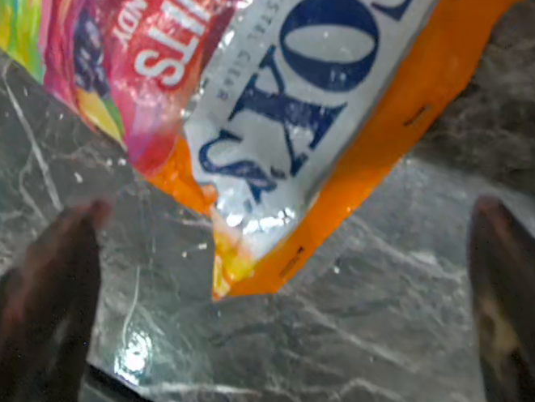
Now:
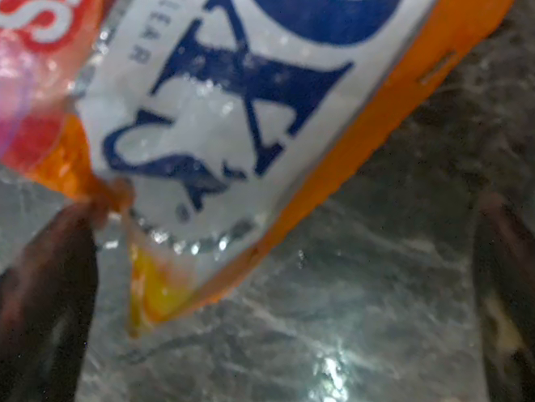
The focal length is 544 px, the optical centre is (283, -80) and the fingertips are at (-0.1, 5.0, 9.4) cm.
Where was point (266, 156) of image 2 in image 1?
[297, 163]
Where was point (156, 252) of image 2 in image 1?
[231, 233]
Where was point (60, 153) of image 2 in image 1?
[172, 163]
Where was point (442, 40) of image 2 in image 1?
[416, 94]
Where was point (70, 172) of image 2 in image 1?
[177, 178]
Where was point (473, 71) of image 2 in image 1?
[455, 122]
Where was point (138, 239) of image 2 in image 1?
[219, 224]
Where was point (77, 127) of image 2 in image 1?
[184, 141]
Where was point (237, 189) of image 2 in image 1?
[281, 186]
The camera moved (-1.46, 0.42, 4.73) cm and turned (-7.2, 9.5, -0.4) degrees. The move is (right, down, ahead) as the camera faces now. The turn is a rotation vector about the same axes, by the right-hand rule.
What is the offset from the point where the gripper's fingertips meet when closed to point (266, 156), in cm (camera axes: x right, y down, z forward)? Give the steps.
In image 1: (297, 163)
Lens distortion: small, but non-square pixels can throw off triangulation
Estimated depth ≈ 7.2 cm
Right of the camera ≈ -0.2 cm
Down from the camera ≈ 2.9 cm
Offset = (right, down, depth) - fingertips = (-0.2, 2.9, 7.2) - (-0.1, 5.0, 9.4) = (-0.1, -2.1, -2.2) cm
Between the fingers? no
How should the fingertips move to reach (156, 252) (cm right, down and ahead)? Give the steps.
In image 1: (231, 233)
Lens distortion: small, but non-square pixels can throw off triangulation
Estimated depth ≈ 8.4 cm
Right of the camera ≈ -2.0 cm
Down from the camera ≈ 4.8 cm
Offset = (right, down, depth) - fingertips = (-2.0, 4.8, 8.4) - (-0.1, 5.0, 9.4) = (-1.9, -0.2, -1.0) cm
Between the fingers? yes
